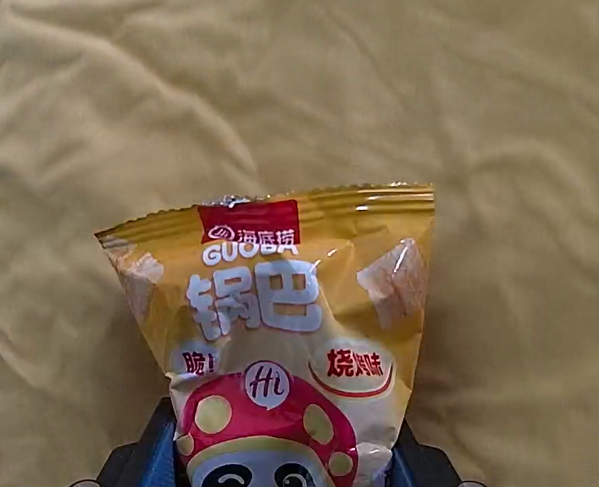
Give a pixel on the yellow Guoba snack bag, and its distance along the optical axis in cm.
(281,343), 9 cm

